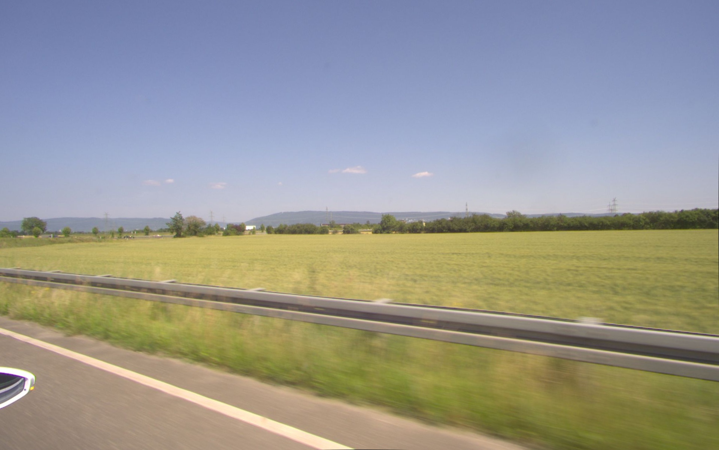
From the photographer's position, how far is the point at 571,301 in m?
11.1

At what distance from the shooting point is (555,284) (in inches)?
621

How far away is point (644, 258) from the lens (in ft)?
83.2

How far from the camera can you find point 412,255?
31.7m

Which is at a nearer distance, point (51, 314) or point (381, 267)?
point (51, 314)

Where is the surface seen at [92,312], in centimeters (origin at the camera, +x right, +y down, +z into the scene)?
(-425, 123, 584)

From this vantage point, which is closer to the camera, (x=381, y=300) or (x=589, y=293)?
(x=381, y=300)

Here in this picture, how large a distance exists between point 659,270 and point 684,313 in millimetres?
11655

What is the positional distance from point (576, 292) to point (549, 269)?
7170mm

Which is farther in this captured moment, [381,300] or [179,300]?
[381,300]

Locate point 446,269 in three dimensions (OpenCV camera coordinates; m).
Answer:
(5.11, 2.11, 21.74)

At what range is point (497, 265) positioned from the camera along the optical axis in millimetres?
22595

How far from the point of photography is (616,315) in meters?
9.15

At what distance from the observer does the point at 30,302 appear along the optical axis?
23.0 feet

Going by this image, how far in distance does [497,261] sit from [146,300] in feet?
73.9

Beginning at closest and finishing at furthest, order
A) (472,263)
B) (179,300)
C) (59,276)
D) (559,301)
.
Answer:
(179,300) < (59,276) < (559,301) < (472,263)

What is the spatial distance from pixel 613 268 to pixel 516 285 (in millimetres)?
8639

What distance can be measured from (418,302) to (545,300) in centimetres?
390

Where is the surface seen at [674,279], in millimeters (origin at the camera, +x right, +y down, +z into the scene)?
(13728, 1973, 16026)

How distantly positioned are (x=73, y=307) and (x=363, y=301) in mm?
7094

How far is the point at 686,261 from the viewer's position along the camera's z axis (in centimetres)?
2316

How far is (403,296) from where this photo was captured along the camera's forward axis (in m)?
11.8

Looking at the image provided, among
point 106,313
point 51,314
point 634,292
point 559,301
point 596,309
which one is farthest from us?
point 634,292
